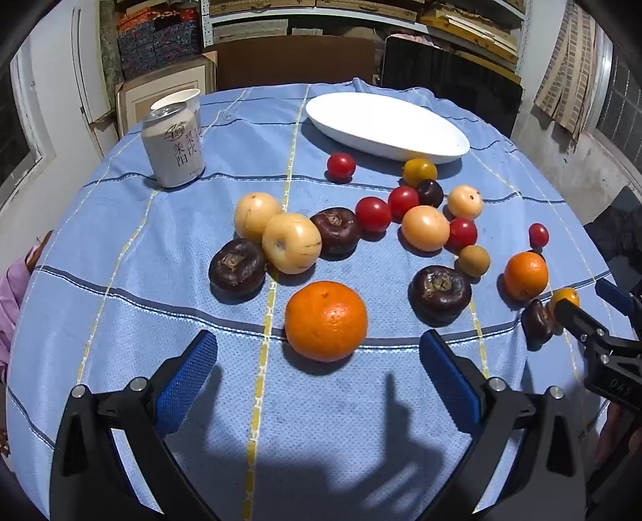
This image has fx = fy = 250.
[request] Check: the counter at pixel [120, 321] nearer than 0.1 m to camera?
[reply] no
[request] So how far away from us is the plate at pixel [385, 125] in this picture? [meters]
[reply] 0.355 m
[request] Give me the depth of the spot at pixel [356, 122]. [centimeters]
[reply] 34.9 cm
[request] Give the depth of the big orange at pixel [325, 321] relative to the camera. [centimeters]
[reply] 11.9 cm
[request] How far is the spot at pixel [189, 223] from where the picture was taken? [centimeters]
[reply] 20.8 cm
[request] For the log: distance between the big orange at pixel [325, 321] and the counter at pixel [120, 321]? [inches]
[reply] 6.3 in
